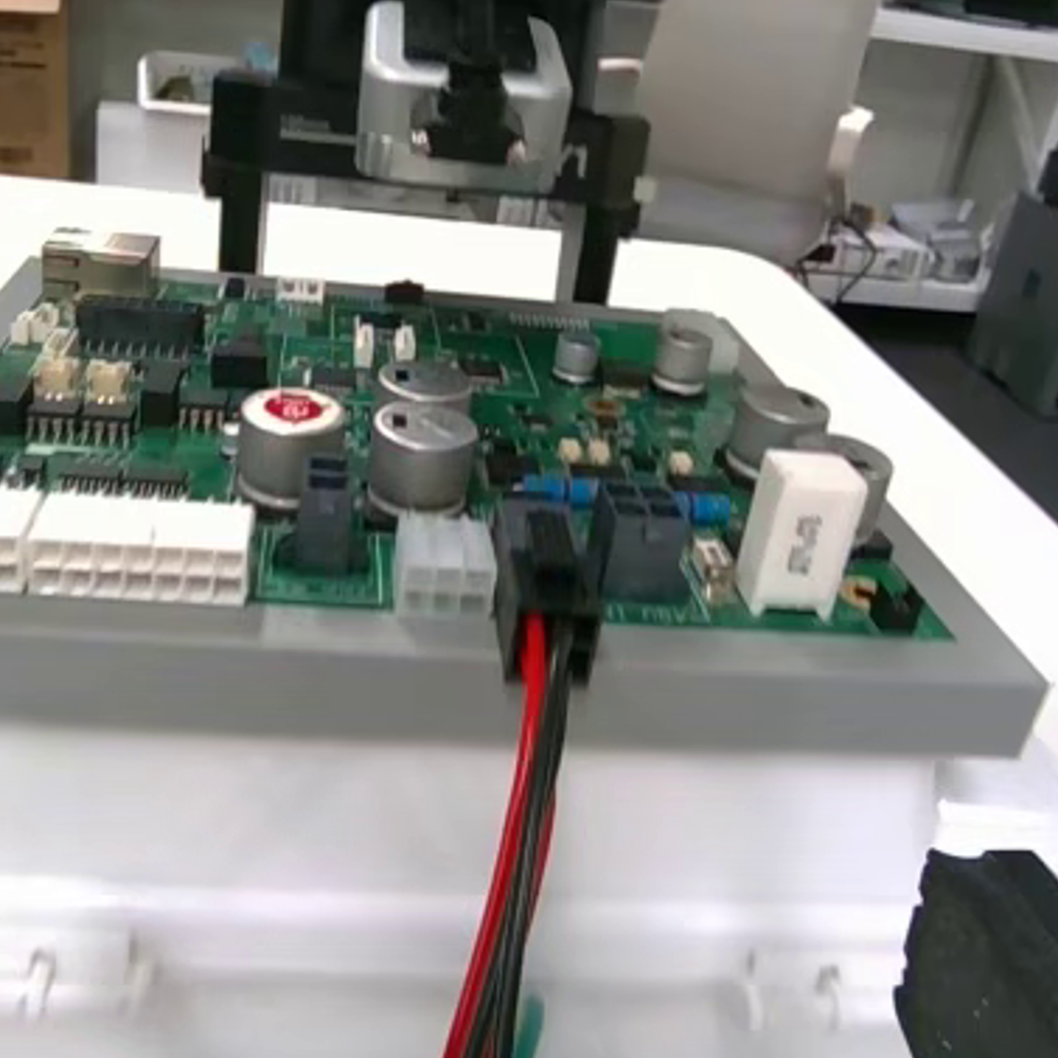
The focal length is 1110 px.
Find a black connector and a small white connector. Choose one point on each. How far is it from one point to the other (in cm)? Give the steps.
Black connector: pixel (537, 554), depth ~ 16.0 cm
Small white connector: pixel (433, 565), depth ~ 16.5 cm
Offset across the image ~ 1.5 cm
Depth offset = 16.5 - 16.0 = 0.5 cm
Straight-line distance = sqrt(offset across the image**2 + depth offset**2) = sqrt(1.5**2 + 0.5**2) = 1.6 cm
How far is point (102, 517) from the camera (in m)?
0.165
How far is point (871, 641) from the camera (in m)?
0.173
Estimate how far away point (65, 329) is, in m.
0.243
